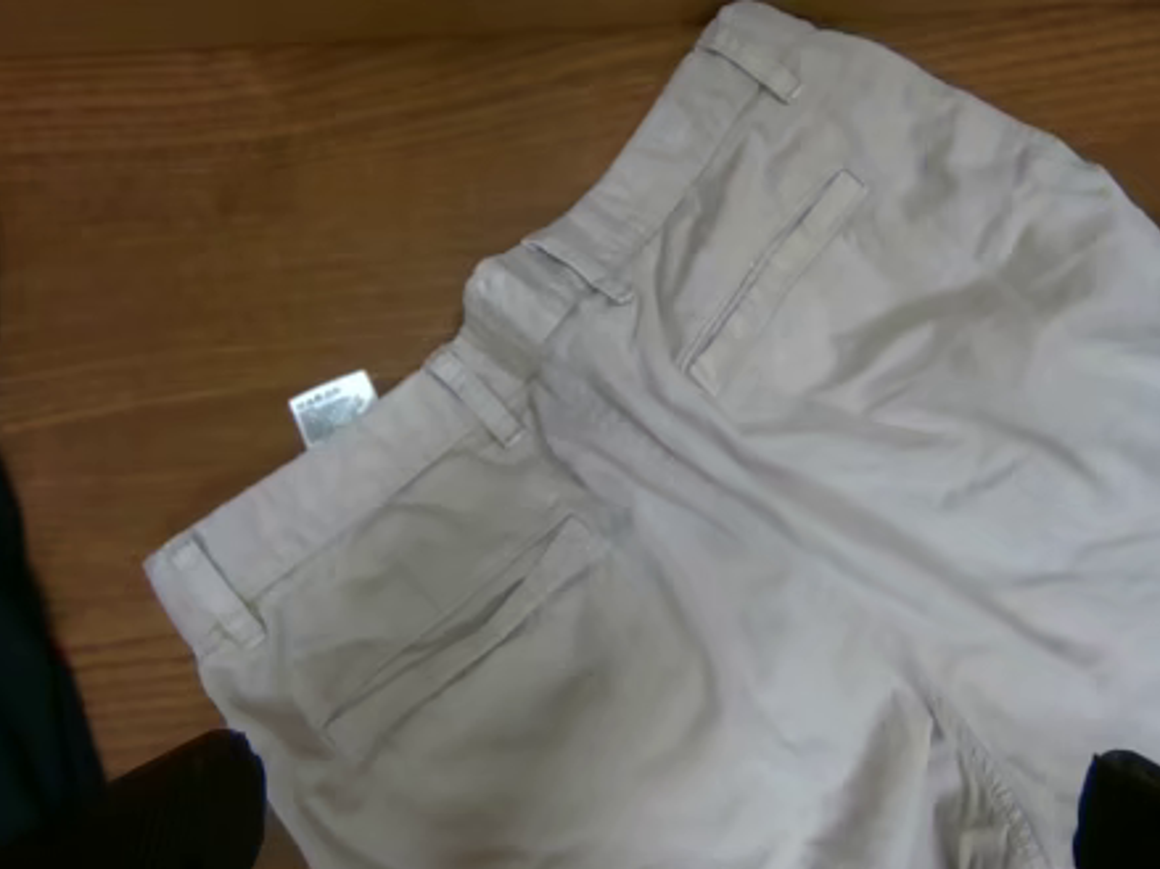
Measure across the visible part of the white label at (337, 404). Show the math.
True size ≈ 3.8 cm
Edges: (296, 424), (372, 387)
Apparent size = sqrt((372 - 296)^2 + (424 - 387)^2) = 85 px
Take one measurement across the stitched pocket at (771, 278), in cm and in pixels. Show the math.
True size ≈ 13.0 cm
Edges: (699, 381), (847, 172)
Apparent size = sqrt((847 - 699)^2 + (381 - 172)^2) = 256 px
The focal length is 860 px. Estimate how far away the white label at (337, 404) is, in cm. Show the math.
Depth = focal length * true size / apparent size = 860 * 3.8 / 85 = 38.4 cm
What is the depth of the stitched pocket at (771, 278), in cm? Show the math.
Depth = focal length * true size / apparent size = 860 * 13.0 / 256 = 43.7 cm
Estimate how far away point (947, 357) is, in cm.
42.2
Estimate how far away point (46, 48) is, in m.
0.390
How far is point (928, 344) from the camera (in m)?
0.421
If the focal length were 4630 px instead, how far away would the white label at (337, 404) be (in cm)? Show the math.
Depth = focal length * true size / apparent size = 4630 * 3.8 / 85 = 207.0 cm
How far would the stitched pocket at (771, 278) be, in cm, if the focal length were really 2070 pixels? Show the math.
Depth = focal length * true size / apparent size = 2070 * 13.0 / 256 = 105.1 cm
